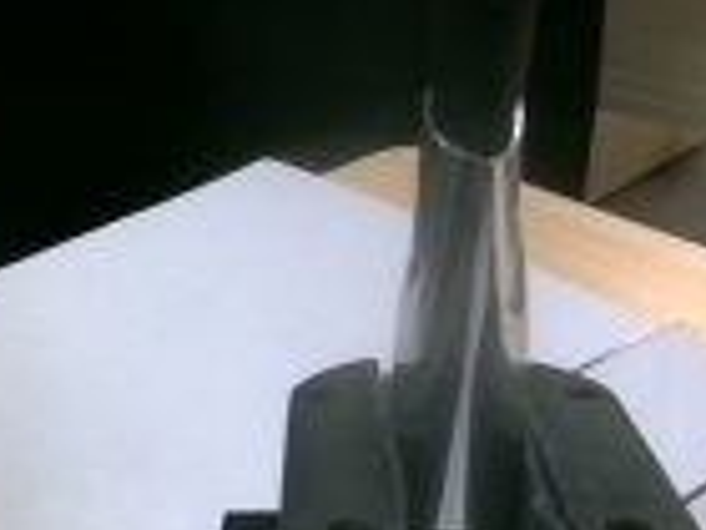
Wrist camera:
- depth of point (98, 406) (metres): 0.441
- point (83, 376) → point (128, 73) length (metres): 0.538
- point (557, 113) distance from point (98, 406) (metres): 1.025
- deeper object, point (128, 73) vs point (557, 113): point (557, 113)
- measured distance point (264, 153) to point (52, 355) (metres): 0.606
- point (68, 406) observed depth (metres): 0.443
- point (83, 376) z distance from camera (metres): 0.463
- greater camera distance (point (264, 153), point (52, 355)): point (264, 153)
